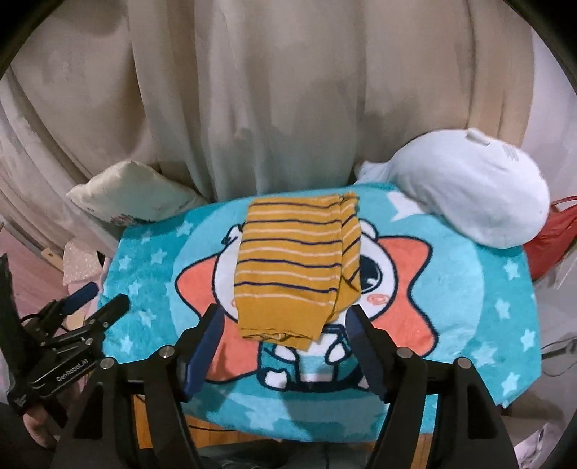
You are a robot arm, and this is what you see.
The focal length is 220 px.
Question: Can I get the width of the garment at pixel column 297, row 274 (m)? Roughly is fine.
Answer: 0.21m

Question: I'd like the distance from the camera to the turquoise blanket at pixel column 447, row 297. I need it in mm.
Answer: 308mm

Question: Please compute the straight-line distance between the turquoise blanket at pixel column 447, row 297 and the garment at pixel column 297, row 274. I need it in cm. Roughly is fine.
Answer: 28cm

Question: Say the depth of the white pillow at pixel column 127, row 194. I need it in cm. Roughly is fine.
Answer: 40cm

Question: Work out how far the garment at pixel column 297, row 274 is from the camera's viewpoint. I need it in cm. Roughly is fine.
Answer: 36cm

